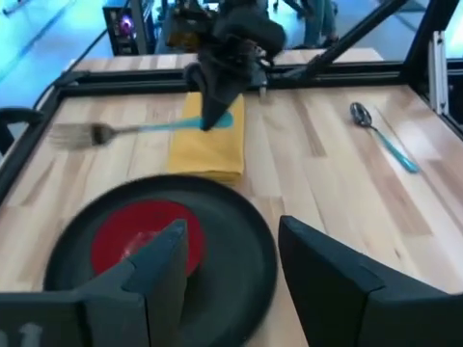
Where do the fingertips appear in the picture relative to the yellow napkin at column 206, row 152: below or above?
below
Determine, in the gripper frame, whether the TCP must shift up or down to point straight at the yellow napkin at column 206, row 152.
down
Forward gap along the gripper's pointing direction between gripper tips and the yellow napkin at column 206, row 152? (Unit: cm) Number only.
37.6
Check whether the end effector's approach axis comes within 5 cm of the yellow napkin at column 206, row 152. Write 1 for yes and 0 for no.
0
